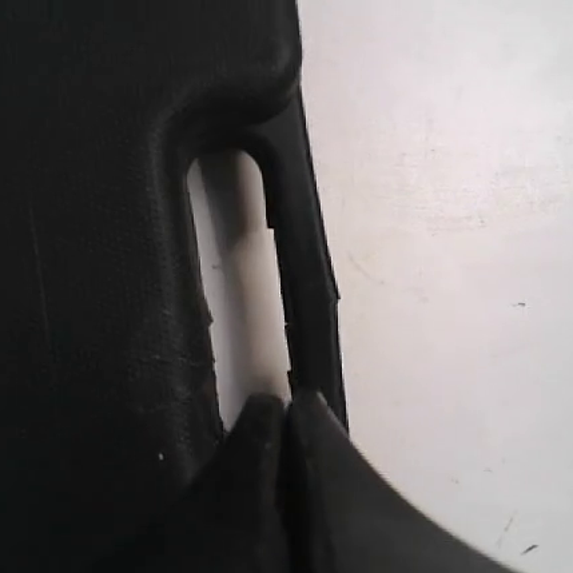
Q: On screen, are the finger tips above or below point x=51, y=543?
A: above
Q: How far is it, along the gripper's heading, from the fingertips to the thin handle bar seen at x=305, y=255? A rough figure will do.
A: 67mm
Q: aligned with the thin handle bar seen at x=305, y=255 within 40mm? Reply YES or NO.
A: YES
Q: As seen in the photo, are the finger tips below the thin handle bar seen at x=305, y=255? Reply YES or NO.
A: YES
